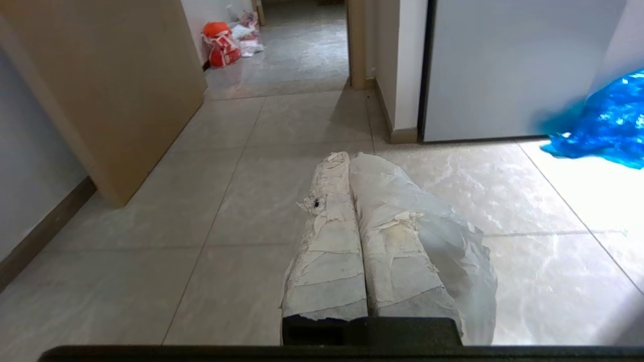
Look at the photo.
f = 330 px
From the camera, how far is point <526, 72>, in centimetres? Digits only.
121.2
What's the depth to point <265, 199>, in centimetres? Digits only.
123.1
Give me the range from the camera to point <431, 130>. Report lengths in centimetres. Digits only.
136.8
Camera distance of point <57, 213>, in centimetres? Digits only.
120.3
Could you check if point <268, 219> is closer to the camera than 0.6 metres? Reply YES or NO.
NO
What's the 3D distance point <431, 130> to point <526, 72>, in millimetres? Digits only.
396
